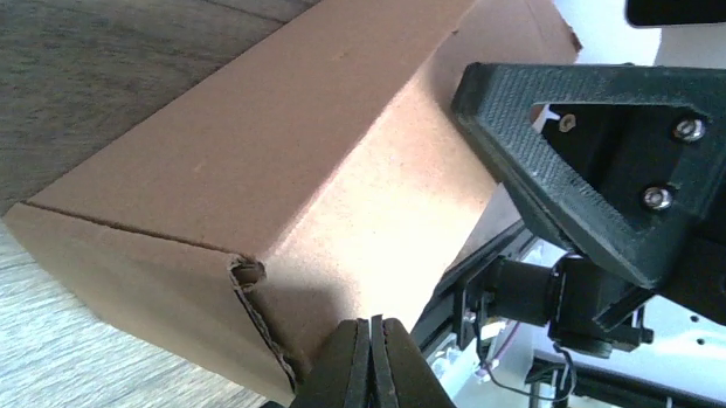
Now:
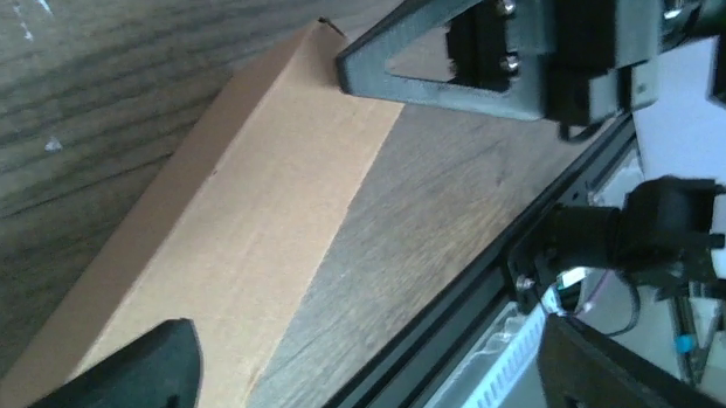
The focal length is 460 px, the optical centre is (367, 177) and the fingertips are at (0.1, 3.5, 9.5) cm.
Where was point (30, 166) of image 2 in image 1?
out of view
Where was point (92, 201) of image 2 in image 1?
[203, 20]
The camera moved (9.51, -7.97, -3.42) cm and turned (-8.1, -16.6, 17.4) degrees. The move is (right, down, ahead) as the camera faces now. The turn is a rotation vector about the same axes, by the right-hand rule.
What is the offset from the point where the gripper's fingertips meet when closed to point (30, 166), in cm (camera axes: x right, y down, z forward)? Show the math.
Same point in image 1: out of view, so can't triangulate
Depth by eye: about 19.2 cm
Right of the camera: about -14.3 cm
Down from the camera: about -0.4 cm
From the fingertips = (right, down, depth) - fingertips = (-14.3, -0.4, 19.2) - (0.1, 3.5, 9.5) = (-14.4, -3.9, 9.7) cm
Would closing now pinch that exact spot? no
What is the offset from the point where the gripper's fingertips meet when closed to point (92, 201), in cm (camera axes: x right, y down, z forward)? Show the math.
Same point in image 1: (203, 20)
Lens distortion: small
Corrected for the turn = (203, 20) rotated by (8.1, 16.6, -17.4) degrees = (289, -5)
Disparity in y = -5 - 201 = -206 px
Pixels from centre = -5 - 177 = -182 px
Depth = (focal length * move down - pixels from centre * move ahead) / disparity = (460 * (-7.97) - (-182) * (-3.42)) / (-206) = (-3666.2 - 622.44) / (-206) = -4288.64 / (-206) = 20.8 cm
Right of the camera: about -12.6 cm
Down from the camera: about 1.1 cm
From the fingertips = (right, down, depth) - fingertips = (-12.6, 1.1, 20.8) - (0.1, 3.5, 9.5) = (-12.7, -2.4, 11.3) cm
Would closing now pinch that exact spot? no
